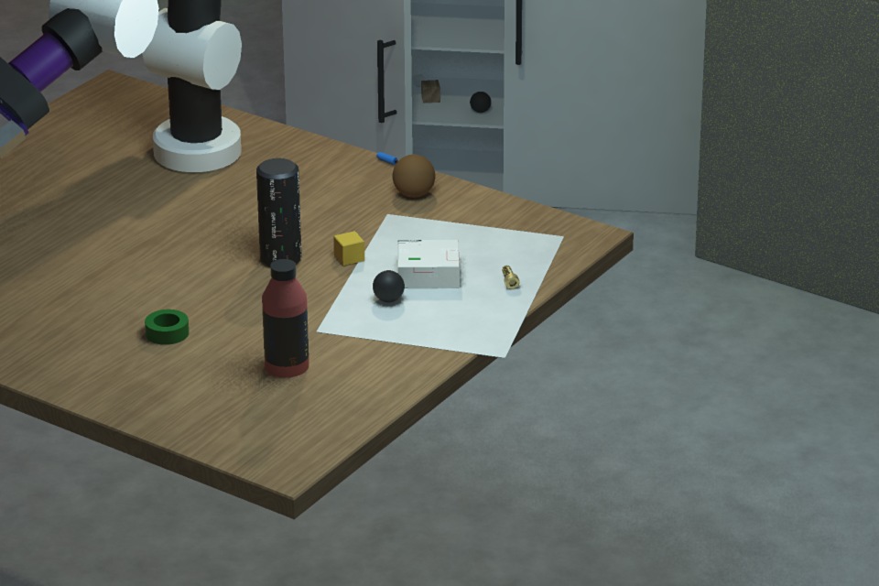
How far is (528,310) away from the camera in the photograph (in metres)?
3.526

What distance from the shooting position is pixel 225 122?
3900mm

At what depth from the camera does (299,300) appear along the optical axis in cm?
335.3

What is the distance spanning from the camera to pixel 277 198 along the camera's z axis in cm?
356.5

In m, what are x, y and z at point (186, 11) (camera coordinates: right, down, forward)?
(-0.333, -0.370, 3.760)

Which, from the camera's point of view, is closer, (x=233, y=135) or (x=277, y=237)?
(x=277, y=237)

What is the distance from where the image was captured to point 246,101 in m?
5.707

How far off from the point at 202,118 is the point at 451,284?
0.476 m

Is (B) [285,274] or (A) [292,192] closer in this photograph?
(B) [285,274]

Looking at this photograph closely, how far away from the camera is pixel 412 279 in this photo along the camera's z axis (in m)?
3.568

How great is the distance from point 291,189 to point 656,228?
5.822 ft

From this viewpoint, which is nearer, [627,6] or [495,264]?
[495,264]

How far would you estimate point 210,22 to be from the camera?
377.4 centimetres

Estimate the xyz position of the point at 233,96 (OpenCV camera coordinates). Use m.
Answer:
(-0.413, -0.393, 5.725)

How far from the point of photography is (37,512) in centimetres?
446.1

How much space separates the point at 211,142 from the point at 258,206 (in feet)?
0.936

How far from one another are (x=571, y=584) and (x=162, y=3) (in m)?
2.256
